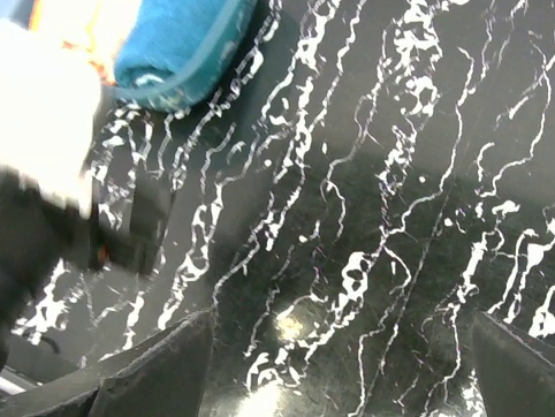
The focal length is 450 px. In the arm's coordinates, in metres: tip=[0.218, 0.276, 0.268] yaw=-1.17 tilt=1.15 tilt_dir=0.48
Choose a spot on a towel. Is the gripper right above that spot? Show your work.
Towel: pixel (177, 14)
Going straight down, the gripper lands at: (399, 366)
Gap right in the picture: about -0.188 m
Gap up in the picture: about 0.323 m
Picture right, in the arm's axes = (cos(yaw), sin(yaw)) = (cos(-1.17), sin(-1.17)) = (0.390, -0.921)
Picture up, in the arm's axes = (-sin(yaw), cos(yaw)) = (0.921, 0.390)
Move = gap right * picture right + gap up * picture up = -0.188 * (0.390, -0.921) + 0.323 * (0.921, 0.390) = (0.224, 0.299) m
Target = tip + move = (0.218, 0.276) + (0.224, 0.299) = (0.442, 0.575) m
Distance to move = sqrt(0.224^2 + 0.299^2) = 0.374 m
Lined up (within 0.02 m)? 0.374 >= 0.02, so no
